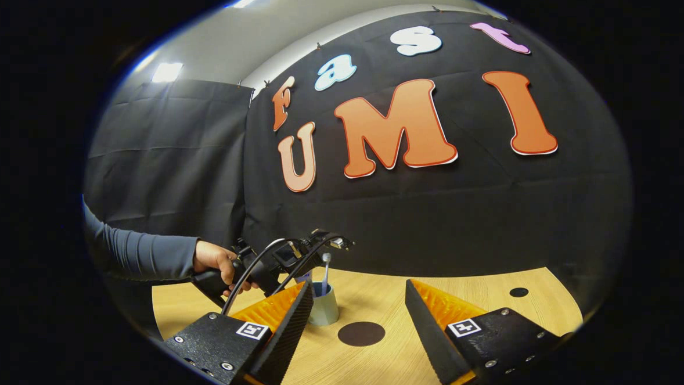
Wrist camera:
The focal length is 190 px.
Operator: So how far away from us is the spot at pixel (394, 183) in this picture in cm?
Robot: 52.0
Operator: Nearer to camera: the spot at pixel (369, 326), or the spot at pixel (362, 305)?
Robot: spot at pixel (369, 326)
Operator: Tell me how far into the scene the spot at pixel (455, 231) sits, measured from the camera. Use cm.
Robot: 40.9
